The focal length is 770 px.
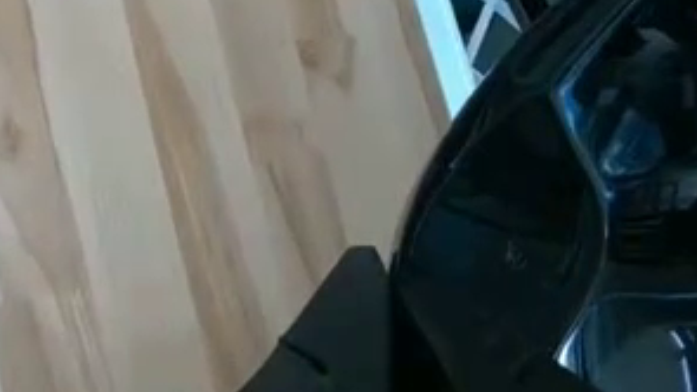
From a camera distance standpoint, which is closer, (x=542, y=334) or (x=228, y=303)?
(x=542, y=334)

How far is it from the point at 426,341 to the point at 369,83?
1.091 ft

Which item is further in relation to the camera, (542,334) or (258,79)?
(258,79)

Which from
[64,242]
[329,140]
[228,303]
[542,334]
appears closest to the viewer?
[542,334]

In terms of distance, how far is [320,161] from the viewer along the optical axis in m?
0.385

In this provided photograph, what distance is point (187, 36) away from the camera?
35.1cm

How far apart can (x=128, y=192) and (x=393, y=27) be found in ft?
0.568

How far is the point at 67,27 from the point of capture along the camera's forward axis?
0.322 m

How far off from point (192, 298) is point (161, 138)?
2.89 inches

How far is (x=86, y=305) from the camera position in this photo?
31.9 cm

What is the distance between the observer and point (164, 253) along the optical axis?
0.339m

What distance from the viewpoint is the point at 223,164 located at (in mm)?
357

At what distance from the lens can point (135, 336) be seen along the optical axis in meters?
0.329

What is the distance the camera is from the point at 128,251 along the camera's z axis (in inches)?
13.01

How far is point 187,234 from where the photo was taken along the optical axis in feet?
1.132

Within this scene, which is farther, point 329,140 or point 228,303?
point 329,140

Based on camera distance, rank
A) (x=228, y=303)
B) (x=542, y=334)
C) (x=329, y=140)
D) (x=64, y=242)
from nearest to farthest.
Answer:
(x=542, y=334) < (x=64, y=242) < (x=228, y=303) < (x=329, y=140)

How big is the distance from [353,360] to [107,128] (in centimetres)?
27.9

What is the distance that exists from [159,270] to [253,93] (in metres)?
0.096

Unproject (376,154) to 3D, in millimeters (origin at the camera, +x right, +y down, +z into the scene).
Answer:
(14, -22, 405)

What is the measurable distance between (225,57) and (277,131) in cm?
4.3

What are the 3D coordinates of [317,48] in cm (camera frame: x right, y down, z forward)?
(-1.6, -7.6, 39.0)

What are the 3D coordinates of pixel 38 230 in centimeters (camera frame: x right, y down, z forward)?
(-12.7, 1.4, 31.1)
